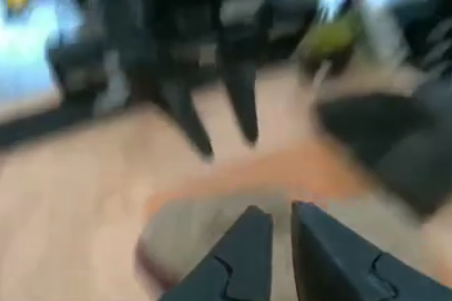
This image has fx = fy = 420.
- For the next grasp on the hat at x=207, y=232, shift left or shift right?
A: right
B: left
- B: left
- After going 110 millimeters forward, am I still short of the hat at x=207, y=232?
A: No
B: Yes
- B: Yes
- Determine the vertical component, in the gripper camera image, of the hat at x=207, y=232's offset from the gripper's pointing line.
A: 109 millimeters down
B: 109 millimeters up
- A: 109 millimeters down
